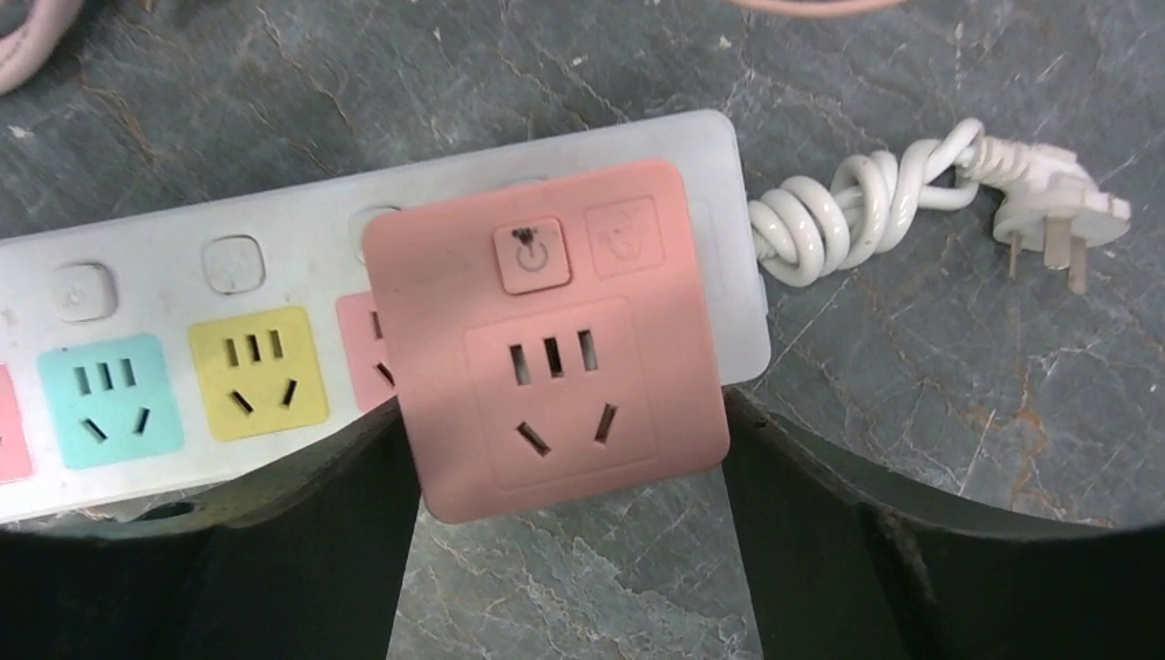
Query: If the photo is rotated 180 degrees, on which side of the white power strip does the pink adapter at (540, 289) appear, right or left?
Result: left
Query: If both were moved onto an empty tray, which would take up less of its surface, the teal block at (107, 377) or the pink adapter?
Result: the teal block
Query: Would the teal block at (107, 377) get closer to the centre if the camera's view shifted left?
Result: yes
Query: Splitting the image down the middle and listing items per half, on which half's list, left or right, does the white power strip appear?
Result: left
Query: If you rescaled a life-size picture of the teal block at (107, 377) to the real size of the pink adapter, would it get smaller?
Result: no
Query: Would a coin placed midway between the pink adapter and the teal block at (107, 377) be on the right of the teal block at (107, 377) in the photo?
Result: yes
